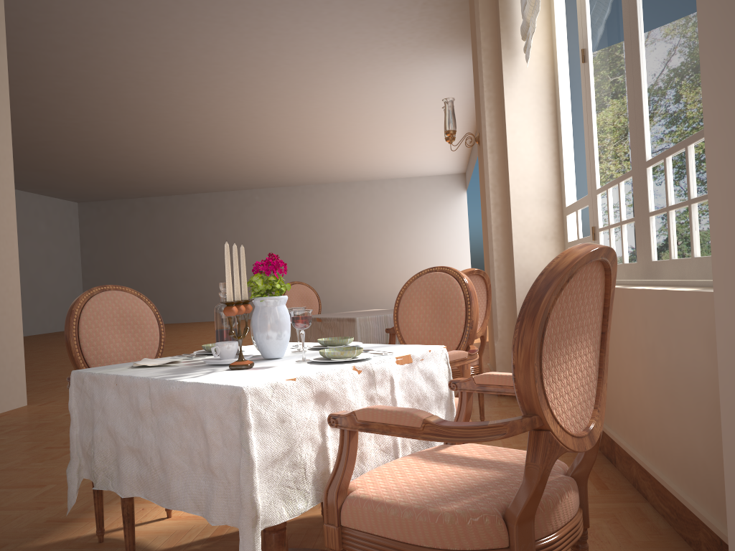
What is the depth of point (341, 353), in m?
1.669
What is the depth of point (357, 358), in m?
1.679
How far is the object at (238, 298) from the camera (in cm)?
162.8
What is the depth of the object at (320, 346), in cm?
204.1
